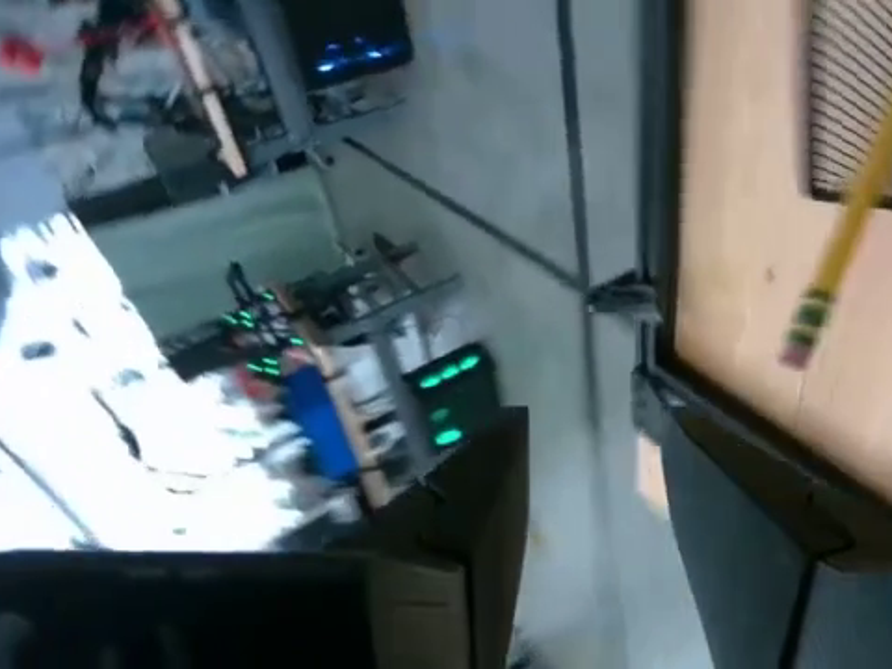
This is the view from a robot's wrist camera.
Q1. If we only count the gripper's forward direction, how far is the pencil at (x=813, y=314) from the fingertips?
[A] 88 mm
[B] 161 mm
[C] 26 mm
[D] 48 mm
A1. [D]

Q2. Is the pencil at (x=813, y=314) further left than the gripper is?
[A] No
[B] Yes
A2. [A]

